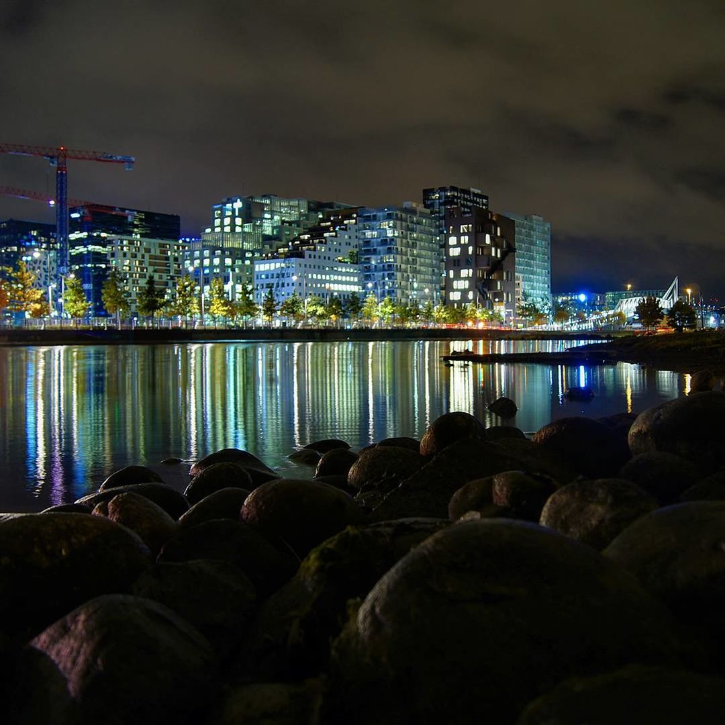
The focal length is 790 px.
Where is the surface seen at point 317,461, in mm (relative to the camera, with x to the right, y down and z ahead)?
(-1081, 2398, 19031)

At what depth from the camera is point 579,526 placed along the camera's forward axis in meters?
6.17

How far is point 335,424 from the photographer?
27.8 metres

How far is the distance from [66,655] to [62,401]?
1344 inches

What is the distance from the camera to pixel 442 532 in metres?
4.30

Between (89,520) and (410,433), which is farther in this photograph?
(410,433)

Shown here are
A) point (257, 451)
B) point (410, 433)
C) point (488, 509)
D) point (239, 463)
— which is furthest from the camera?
point (410, 433)

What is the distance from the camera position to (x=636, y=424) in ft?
37.2

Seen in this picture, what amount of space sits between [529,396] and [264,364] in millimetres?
34759

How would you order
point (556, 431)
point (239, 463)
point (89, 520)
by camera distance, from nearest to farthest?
point (89, 520) → point (556, 431) → point (239, 463)

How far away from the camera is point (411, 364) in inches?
2827

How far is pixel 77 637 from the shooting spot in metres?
4.32

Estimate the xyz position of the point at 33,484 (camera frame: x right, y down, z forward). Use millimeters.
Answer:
(-6966, 2583, 16656)

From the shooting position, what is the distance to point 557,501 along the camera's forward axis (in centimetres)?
643

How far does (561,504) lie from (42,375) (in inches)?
2101

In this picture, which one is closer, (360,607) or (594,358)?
(360,607)

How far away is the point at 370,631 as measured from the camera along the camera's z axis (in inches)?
153

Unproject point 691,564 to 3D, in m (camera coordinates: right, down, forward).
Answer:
(1.81, 1.11, 4.32)

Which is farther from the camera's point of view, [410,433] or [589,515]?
[410,433]

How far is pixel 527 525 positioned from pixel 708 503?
4.57 ft

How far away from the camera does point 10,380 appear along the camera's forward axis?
50.0m

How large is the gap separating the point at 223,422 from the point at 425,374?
1175 inches

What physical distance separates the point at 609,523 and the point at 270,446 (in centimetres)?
1723
